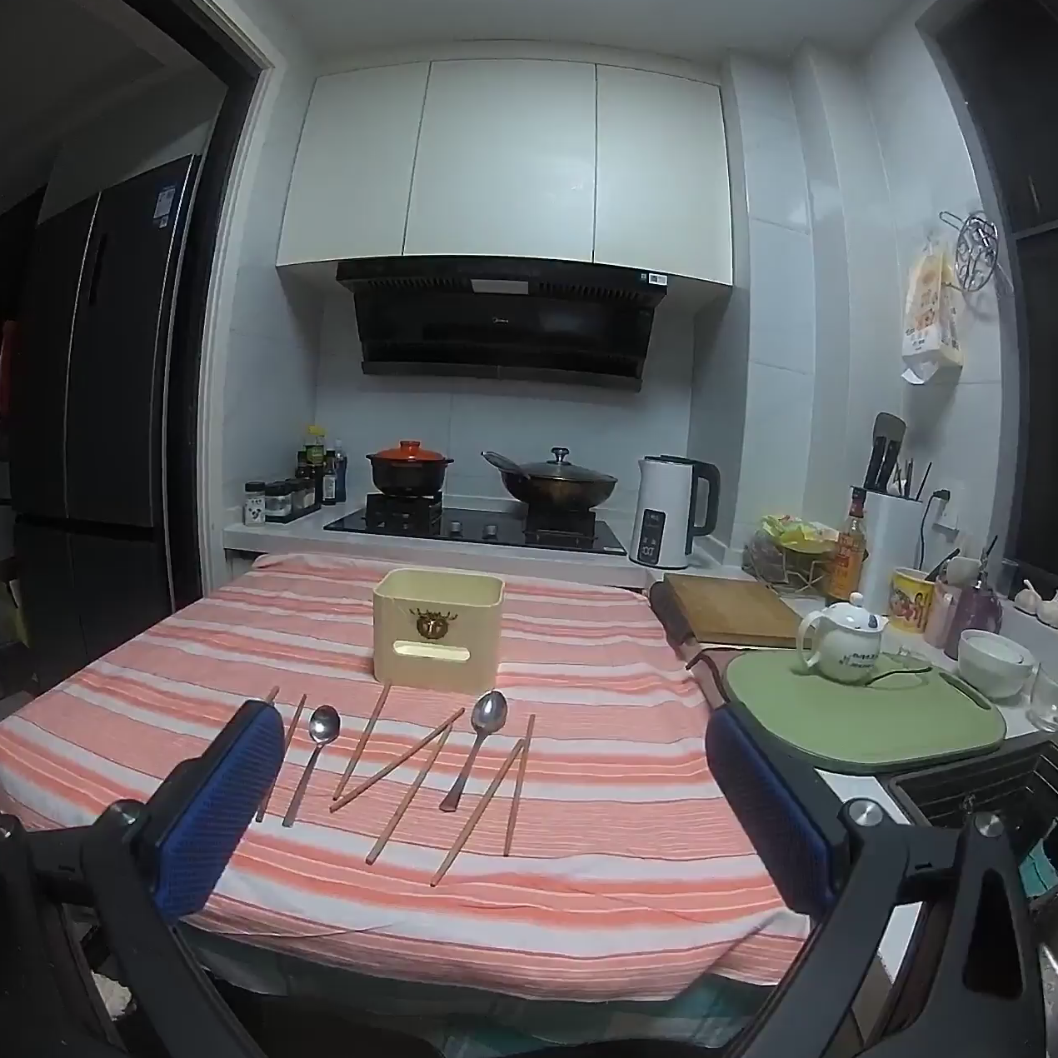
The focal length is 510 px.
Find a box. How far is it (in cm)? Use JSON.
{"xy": [434, 620], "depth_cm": 62.1}
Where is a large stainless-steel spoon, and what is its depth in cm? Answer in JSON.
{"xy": [490, 710], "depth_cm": 57.8}
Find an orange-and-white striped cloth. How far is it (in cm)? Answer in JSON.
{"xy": [633, 886], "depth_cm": 33.4}
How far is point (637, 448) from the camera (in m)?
1.61
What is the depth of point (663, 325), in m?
1.51
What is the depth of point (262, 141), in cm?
92.8
